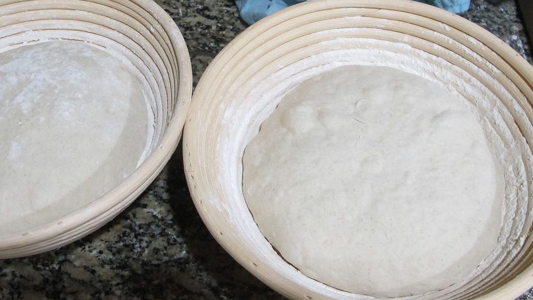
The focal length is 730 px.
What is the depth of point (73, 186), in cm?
44.8
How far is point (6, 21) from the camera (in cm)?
53.5
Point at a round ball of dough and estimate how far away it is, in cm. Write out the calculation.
Location: (376, 182)
Endpoints: (250, 142), (500, 225)
Size in the image = √((500 − 250)² + (225 − 142)²) = 263 px
Actual size ≈ 16.3 cm
Distance = focal length × actual size ÷ size in the image = 730 × 16.3 ÷ 263 = 45.2 cm
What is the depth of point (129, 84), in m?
0.504
